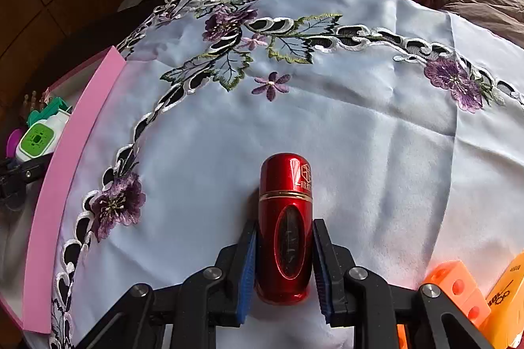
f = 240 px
How wide is the red metal cylinder, for grasping purposes? Write numbers in words. Twenty-three millimetres.
How much is the distance from the red metal cylinder @ (283, 257) to the orange box @ (451, 277)? Write numbers in words. Seventy-nine millimetres.
